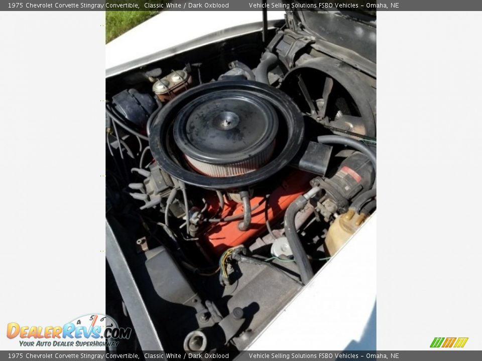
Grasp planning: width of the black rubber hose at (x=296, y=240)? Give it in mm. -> 31 millimeters
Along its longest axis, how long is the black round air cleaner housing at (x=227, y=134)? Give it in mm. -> 451 millimeters
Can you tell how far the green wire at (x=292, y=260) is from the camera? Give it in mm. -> 1127 millimeters
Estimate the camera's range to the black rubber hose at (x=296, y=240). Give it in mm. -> 1094 millimeters
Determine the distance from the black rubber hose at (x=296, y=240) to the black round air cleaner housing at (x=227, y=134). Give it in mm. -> 360 millimeters
